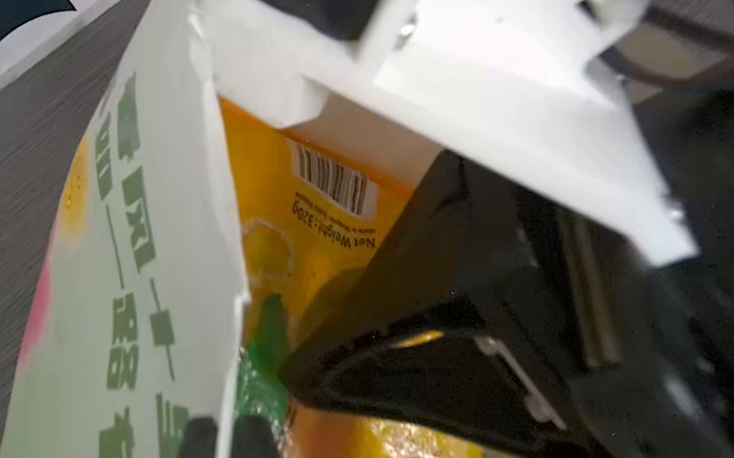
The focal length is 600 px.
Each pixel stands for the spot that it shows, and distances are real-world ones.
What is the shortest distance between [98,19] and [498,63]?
43.0 centimetres

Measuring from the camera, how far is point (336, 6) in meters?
0.096

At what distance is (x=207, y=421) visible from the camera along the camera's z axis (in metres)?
0.091

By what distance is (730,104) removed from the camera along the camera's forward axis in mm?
117

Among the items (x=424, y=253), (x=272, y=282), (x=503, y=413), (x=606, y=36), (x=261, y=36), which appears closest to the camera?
(x=261, y=36)

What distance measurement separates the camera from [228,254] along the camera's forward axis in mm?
94

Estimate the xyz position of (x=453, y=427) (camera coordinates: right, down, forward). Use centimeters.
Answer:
(1.9, 4.6, 17.6)

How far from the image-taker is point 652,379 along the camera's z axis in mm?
99

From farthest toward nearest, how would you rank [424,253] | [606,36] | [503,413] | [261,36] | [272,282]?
[272,282] > [503,413] > [424,253] > [606,36] > [261,36]

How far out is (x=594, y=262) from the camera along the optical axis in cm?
11.3

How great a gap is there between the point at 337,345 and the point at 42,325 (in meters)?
0.079

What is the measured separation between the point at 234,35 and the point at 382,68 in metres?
0.026

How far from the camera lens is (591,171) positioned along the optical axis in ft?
0.358

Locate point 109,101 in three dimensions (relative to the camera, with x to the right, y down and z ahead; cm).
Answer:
(-5.6, -2.6, 12.2)

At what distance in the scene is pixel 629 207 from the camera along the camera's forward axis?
0.359 ft

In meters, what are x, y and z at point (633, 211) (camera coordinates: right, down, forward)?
(0.040, -0.004, 0.110)

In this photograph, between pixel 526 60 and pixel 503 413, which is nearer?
pixel 526 60

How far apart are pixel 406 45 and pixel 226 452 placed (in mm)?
67

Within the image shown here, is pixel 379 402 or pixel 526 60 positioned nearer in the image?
pixel 526 60

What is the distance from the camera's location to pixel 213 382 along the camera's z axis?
9.4cm

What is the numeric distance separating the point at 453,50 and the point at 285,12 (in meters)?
0.031
